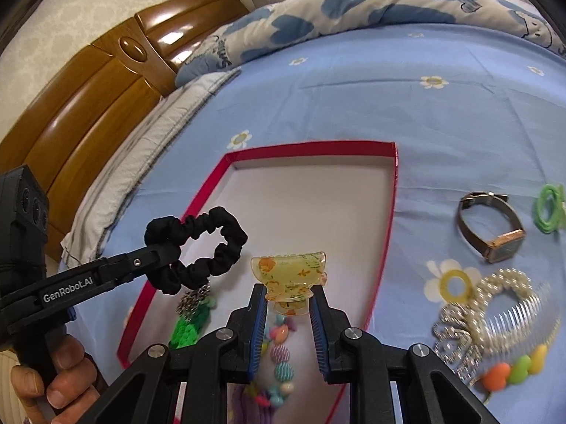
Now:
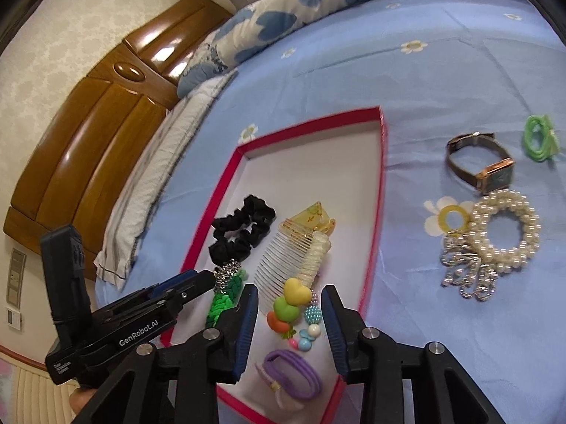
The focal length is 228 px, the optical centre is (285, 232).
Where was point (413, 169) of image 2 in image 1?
[419, 221]
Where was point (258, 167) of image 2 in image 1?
[246, 180]
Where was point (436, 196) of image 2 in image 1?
[440, 257]
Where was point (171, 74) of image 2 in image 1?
[174, 59]
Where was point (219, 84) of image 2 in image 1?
[219, 79]
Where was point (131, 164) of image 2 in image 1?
[115, 146]
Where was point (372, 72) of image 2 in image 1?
[386, 101]
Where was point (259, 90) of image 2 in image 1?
[260, 94]
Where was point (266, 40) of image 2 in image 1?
[277, 44]
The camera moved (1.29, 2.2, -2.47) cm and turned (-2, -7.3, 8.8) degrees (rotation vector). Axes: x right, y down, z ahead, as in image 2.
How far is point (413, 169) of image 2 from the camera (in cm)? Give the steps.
In image 1: (419, 221)
Lens distortion: too large to triangulate
Estimated depth ≈ 16.6 cm
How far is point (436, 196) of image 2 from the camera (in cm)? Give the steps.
In image 1: (440, 257)
Lens distortion: too large to triangulate
Estimated depth ≈ 14.5 cm
